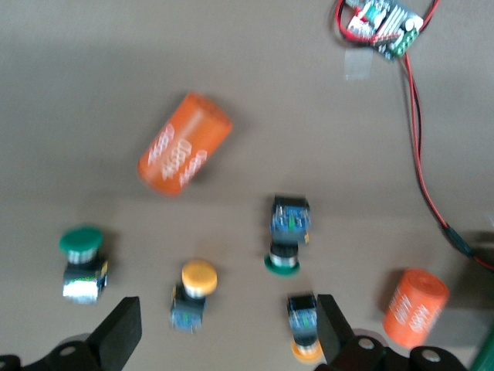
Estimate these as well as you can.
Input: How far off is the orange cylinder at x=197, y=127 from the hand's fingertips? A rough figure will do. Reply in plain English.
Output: Distance from the fingertips to the orange cylinder at x=197, y=127: 13 centimeters.
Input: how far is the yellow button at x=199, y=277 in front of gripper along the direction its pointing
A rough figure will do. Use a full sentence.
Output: Ignoring sideways offset, the yellow button at x=199, y=277 is ahead of the fingertips along the gripper's axis by 15 centimeters.
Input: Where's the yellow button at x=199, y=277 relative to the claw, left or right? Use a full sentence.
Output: Relative to the gripper, the yellow button at x=199, y=277 is on the left.
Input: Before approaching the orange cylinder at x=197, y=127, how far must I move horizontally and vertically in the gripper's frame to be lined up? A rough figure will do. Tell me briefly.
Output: You'd move 3 centimeters to the left and 10 centimeters up.
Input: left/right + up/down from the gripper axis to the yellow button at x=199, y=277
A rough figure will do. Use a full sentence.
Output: The gripper should go 4 centimeters to the left and 5 centimeters down.
